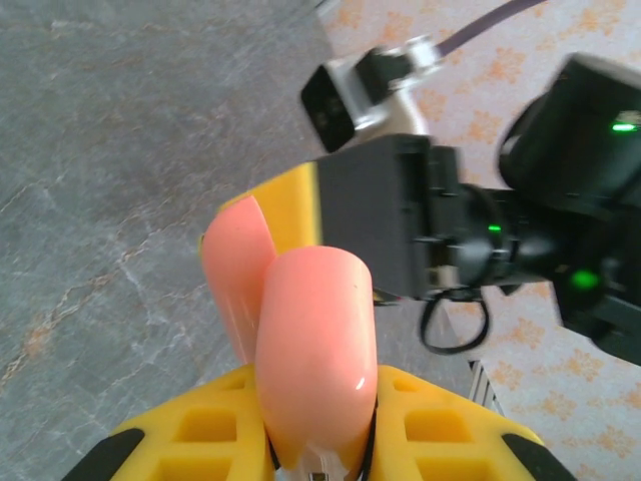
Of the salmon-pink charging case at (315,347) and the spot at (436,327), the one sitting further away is the spot at (436,327).
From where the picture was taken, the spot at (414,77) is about 19.3 cm away.
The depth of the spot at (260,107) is 42.9 cm.
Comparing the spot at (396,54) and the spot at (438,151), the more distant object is the spot at (396,54).
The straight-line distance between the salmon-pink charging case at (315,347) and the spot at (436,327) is 60.4 cm.
